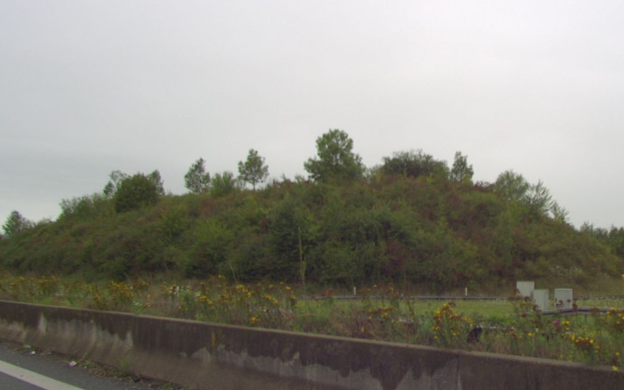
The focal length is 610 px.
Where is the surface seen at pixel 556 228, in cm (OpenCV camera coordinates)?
(2872, 369, 6930)

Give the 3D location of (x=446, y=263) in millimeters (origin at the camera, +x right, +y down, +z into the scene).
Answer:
(12581, 6202, 56131)

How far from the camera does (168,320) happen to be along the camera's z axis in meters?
8.22

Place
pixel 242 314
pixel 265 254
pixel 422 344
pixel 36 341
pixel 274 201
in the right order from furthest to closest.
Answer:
pixel 274 201
pixel 265 254
pixel 36 341
pixel 242 314
pixel 422 344

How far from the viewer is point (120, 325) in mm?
9275

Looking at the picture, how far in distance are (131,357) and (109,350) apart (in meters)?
0.95

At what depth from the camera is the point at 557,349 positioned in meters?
4.80

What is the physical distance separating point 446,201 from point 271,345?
6322 centimetres

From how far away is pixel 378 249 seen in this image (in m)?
57.5

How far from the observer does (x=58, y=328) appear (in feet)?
37.4

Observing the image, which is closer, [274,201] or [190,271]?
[190,271]

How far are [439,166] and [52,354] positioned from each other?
7079cm

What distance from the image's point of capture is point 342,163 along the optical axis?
76924 millimetres

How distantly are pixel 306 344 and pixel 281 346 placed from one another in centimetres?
41

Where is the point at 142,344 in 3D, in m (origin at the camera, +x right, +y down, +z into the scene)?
(-2.32, 2.01, 8.63)

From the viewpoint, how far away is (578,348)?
439 centimetres

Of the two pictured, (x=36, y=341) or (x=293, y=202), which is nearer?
(x=36, y=341)

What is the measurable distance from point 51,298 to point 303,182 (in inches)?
2257

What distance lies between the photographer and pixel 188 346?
769cm

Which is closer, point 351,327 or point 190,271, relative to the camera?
point 351,327

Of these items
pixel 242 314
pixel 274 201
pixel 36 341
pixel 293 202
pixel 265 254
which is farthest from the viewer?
pixel 274 201

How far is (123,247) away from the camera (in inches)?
2932

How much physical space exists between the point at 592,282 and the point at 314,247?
30.1 m
